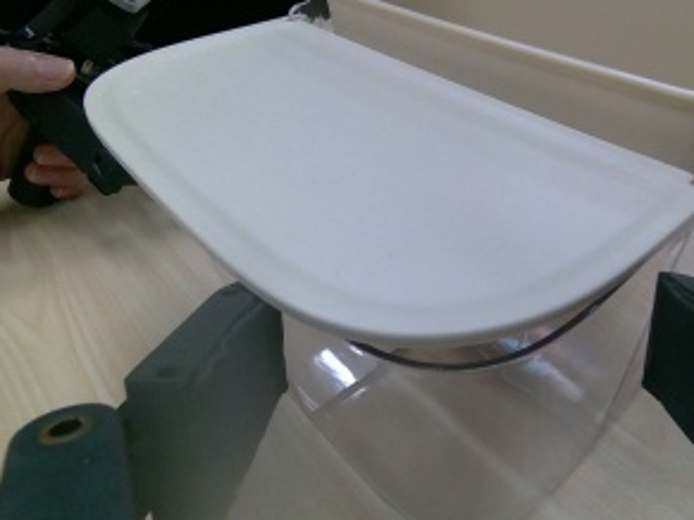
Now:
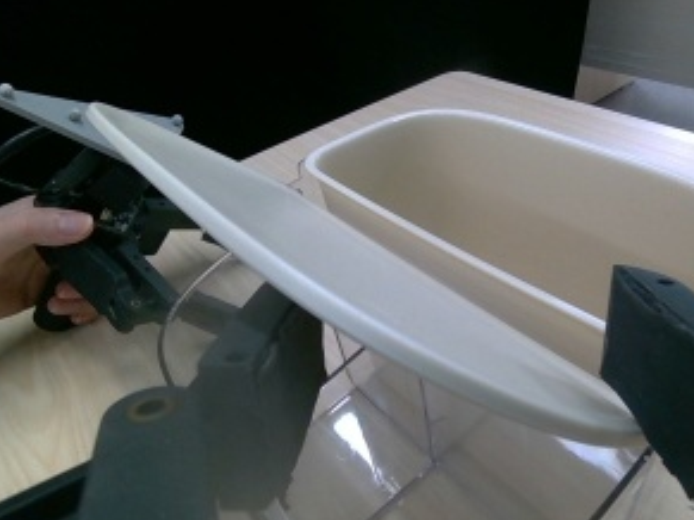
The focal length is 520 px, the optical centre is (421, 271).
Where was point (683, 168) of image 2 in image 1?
hidden
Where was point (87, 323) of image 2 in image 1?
[68, 198]
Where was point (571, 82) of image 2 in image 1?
hidden
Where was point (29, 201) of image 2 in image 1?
[2, 46]
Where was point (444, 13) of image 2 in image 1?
out of view
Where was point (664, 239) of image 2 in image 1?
[692, 57]
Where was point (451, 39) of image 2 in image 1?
out of view
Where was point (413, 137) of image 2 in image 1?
out of view
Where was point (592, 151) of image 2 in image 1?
out of view
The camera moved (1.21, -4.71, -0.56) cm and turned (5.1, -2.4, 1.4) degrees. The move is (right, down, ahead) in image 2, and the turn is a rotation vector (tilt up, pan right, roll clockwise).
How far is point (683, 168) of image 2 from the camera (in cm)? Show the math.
Match in image 1: hidden, so can't triangulate
Estimated depth ≈ 43.3 cm
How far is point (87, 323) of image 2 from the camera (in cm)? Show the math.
Match in image 1: (68, 198)
Lens distortion: small
Corrected for the turn = (68, 198) rotated by (-5.1, 2.4, -1.4) degrees = (100, 254)
Shift in y = 254 − 323 = -69 px
Pixels from centre = 254 − 271 = -17 px
Depth = (focal length × move down − pixels from centre × move ahead) / shift = (520 × (-4.71) − (-17) × (-0.56)) / (-69) = (-2449.2 − 9.52) / (-69) = -2458.72 / (-69) = 35.6 cm
